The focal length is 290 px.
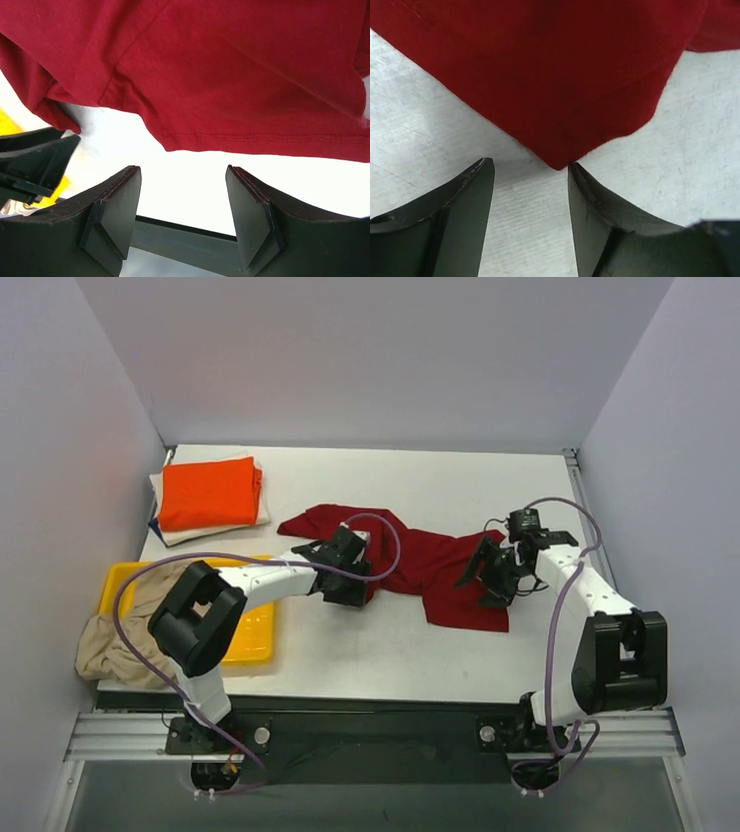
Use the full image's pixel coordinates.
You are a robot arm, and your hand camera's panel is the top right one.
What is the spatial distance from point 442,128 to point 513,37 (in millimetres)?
55

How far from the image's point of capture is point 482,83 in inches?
5.16

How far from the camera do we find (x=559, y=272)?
205 mm

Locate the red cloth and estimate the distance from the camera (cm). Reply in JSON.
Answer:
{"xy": [555, 65], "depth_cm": 12.8}

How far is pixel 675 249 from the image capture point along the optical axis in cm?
3.9

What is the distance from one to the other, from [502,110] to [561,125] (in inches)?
1.23

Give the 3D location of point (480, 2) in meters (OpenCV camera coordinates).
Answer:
(-0.030, -0.055, 0.114)

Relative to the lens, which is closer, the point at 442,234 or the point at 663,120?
the point at 442,234

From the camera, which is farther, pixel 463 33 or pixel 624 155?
pixel 624 155

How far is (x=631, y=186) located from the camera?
0.18 meters

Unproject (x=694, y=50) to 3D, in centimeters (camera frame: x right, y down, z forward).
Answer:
(6.5, -4.1, 13.6)

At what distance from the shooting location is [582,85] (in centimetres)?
13.0

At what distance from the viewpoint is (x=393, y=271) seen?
5.4 centimetres

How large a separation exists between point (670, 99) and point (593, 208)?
0.10 m

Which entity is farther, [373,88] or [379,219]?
[373,88]

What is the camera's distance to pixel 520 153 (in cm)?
15.5

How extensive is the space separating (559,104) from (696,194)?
12.6 centimetres

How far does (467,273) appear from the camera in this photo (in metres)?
0.10
